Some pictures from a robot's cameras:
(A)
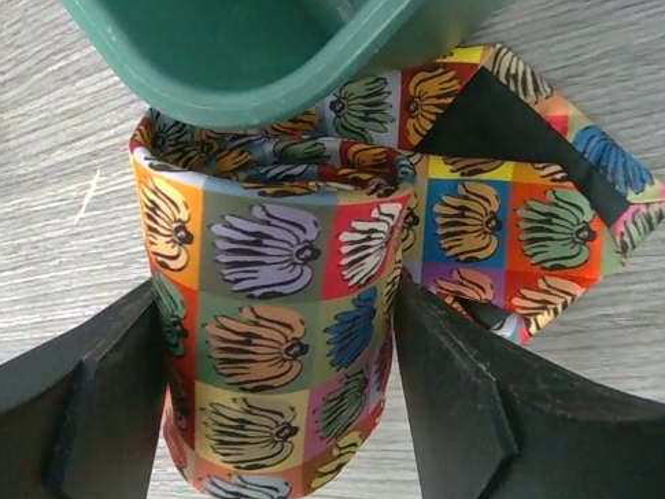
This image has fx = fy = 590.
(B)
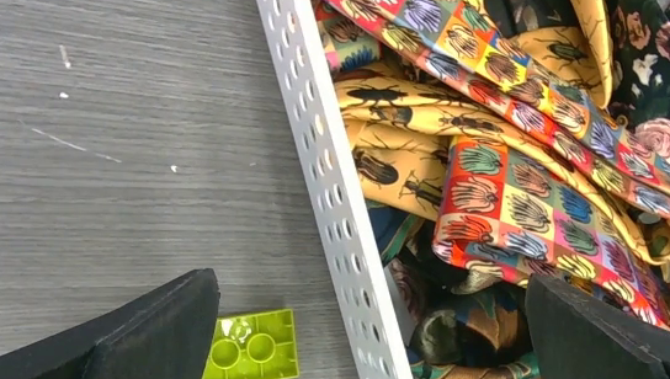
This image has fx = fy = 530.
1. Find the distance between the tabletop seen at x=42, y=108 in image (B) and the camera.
245 millimeters
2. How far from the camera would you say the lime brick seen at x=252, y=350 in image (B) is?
243 millimeters
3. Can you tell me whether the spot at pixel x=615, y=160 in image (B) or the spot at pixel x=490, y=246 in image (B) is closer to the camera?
the spot at pixel x=490, y=246 in image (B)
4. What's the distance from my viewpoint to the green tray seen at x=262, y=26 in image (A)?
125 millimeters
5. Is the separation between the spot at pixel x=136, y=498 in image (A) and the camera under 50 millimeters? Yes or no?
no
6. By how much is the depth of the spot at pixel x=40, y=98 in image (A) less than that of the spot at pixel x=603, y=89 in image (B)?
49 millimeters
